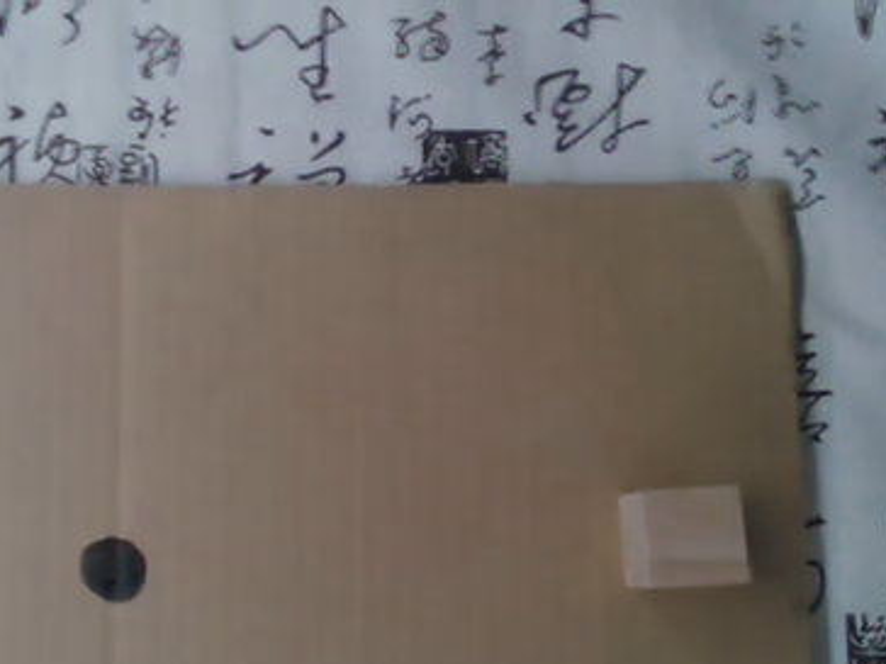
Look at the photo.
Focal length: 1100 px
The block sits 33.1 centimetres from the camera.
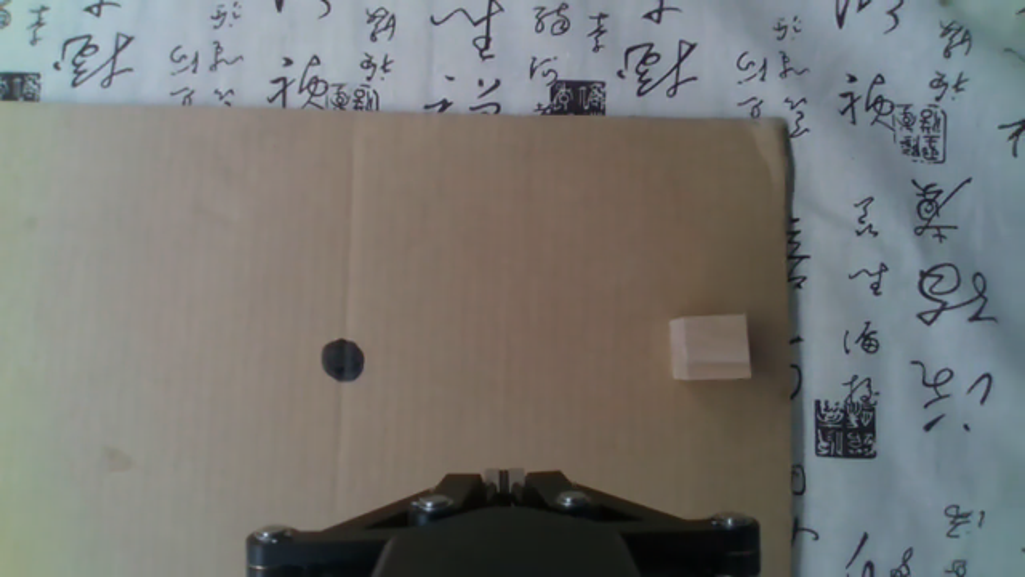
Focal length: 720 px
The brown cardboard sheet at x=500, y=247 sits 32.7 centimetres from the camera.
